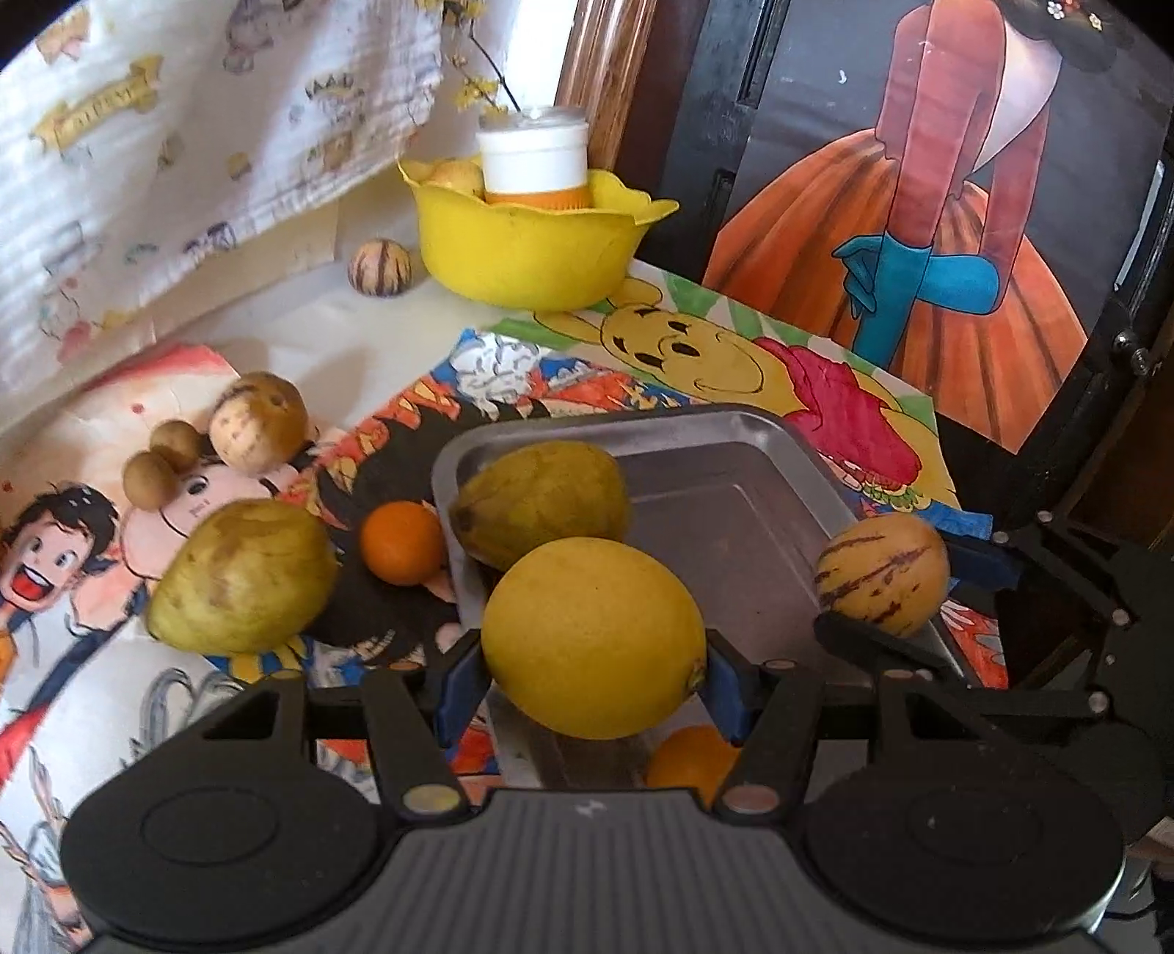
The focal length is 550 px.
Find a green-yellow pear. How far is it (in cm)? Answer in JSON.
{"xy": [540, 503], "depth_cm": 18.8}
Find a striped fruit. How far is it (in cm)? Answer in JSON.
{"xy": [380, 266], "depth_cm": 36.4}
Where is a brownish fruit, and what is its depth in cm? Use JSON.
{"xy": [259, 420], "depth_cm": 20.4}
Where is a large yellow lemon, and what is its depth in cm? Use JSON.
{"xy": [593, 635], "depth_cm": 12.2}
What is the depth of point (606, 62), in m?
0.387
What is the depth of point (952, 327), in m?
0.626
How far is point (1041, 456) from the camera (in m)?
0.677
